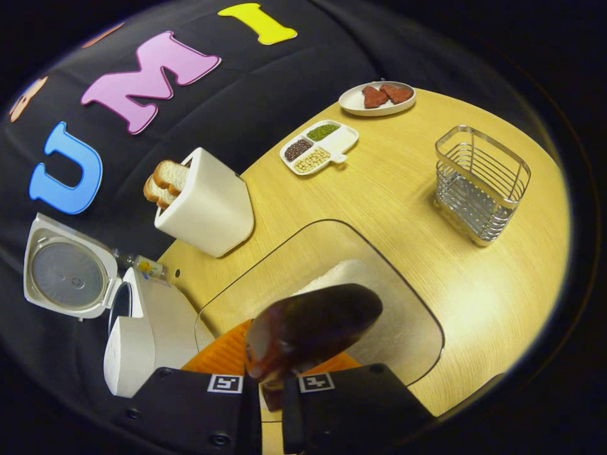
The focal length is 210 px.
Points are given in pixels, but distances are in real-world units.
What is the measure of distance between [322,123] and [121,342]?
57.5cm

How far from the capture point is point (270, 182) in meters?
0.428

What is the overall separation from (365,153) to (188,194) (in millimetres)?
304

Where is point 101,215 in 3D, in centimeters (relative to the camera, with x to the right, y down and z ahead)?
(-65.9, -5.5, 41.8)

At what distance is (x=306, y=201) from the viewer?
34.5 cm

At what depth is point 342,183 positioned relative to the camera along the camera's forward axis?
1.061 ft

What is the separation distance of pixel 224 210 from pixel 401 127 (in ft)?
1.210

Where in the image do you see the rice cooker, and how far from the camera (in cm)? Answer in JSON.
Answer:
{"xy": [146, 328], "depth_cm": 14.9}

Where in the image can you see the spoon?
(310,328)

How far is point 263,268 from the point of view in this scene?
316mm

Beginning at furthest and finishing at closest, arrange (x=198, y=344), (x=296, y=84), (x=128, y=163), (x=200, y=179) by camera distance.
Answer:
(x=296, y=84) → (x=128, y=163) → (x=200, y=179) → (x=198, y=344)

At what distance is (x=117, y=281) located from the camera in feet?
0.976

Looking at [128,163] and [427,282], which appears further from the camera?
[128,163]

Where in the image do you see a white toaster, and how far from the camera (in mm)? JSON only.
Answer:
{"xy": [206, 201], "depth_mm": 285}

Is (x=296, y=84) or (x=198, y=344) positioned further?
(x=296, y=84)

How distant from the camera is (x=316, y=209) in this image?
0.325 metres

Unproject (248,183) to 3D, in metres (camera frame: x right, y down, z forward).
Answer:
(-0.133, -0.124, 0.478)

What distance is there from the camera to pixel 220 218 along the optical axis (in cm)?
31.5

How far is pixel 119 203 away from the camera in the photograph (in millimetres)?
446

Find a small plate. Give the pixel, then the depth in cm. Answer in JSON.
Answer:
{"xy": [377, 98], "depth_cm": 36.4}

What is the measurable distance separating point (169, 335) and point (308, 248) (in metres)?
0.237

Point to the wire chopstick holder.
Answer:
(481, 183)
